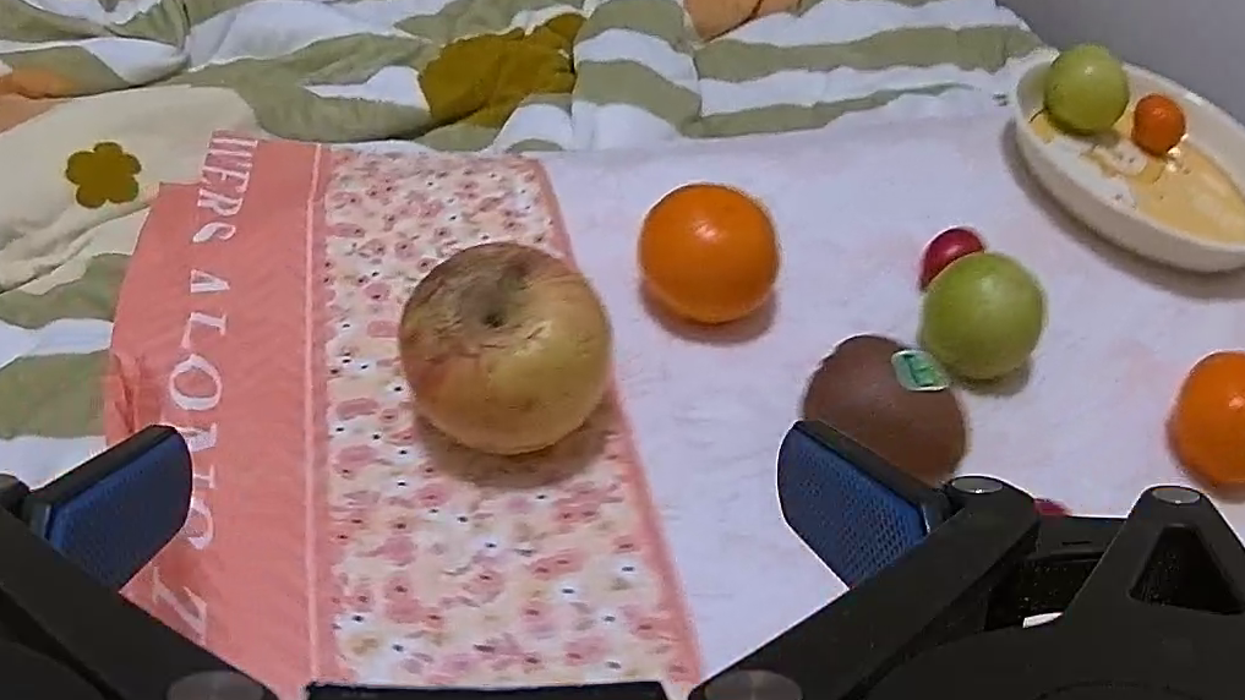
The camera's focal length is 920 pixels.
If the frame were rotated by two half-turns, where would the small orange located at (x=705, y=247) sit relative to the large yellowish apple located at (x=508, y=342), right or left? right
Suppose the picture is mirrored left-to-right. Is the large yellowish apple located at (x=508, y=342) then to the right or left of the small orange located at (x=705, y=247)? right
